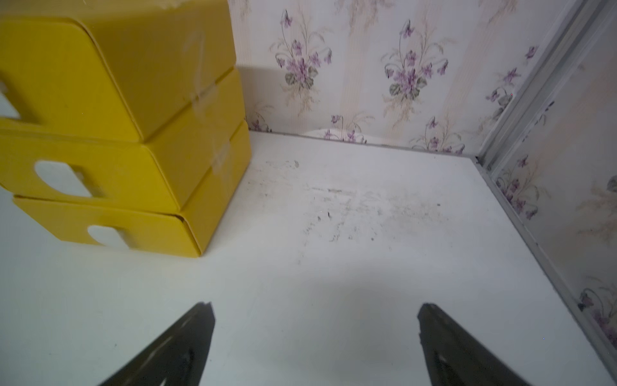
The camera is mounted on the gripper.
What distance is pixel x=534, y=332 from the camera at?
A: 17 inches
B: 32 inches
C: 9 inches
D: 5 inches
C
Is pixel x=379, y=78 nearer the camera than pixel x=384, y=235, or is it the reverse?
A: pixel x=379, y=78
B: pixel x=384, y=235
B
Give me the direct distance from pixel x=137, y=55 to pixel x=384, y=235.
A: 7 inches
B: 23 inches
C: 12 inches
C
